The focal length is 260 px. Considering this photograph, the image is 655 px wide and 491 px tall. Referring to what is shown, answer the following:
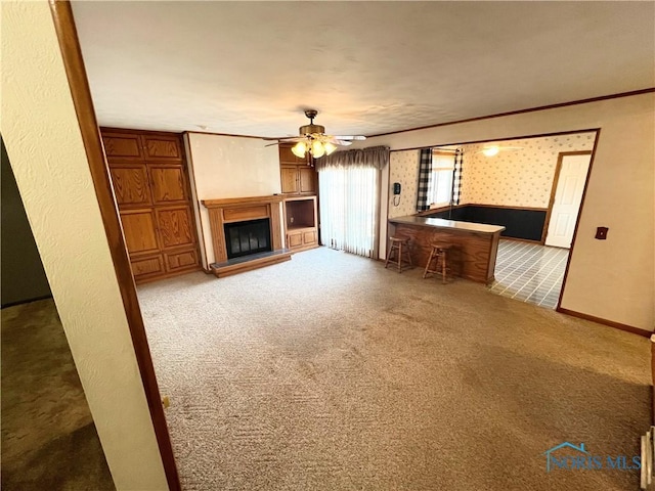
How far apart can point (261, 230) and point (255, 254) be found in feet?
1.60

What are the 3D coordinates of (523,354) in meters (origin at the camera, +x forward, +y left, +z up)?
(2.54, -1.88, -1.05)

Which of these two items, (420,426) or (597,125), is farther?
(597,125)

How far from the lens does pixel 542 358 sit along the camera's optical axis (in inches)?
97.7

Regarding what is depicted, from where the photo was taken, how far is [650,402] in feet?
6.55

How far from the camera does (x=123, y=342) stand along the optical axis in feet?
2.81

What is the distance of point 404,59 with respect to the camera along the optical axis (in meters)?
1.70

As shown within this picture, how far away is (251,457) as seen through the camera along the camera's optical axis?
167 centimetres

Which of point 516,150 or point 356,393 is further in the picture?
point 516,150

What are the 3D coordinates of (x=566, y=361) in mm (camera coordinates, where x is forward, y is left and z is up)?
(2441, -2207, -1073)

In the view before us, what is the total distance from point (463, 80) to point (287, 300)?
3116 millimetres

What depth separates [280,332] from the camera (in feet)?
9.71

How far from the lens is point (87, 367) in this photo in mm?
834

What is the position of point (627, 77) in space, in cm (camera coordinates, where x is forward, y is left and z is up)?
(212, -241, 135)

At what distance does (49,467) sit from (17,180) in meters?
1.01

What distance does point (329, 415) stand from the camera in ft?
6.39

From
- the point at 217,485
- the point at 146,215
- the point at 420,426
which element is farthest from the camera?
the point at 146,215

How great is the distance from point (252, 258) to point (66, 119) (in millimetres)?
4438

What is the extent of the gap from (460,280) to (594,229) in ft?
5.73

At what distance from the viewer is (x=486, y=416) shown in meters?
1.91

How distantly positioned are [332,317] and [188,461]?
1.90 metres

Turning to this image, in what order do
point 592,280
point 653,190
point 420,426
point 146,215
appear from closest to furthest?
point 420,426, point 653,190, point 592,280, point 146,215

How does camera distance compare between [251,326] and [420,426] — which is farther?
[251,326]
